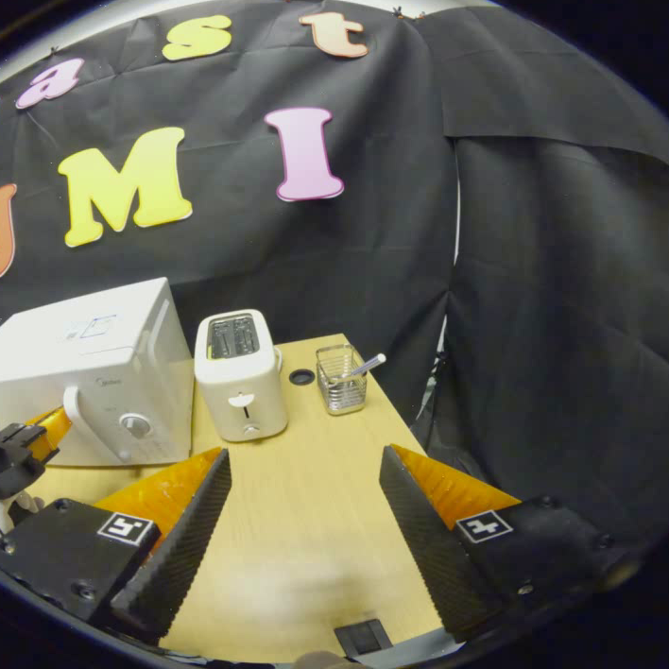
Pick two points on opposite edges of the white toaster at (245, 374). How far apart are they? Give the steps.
Physical span ≈ 12.3 cm
Opposite edges: (197, 380), (279, 371)
Apparent span = √((279 - 197)² + (380 - 371)²) = 82 px
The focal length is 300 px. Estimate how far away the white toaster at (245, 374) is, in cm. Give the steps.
Depth = focal length · physical span / apparent span = 300 · 12.3 / 82 = 45.0 cm
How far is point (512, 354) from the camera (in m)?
0.659
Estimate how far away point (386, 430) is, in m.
0.486
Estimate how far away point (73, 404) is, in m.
0.308
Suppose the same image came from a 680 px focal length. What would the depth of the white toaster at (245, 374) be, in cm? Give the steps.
Depth = focal length · physical span / apparent span = 680 · 12.3 / 82 = 102.0 cm
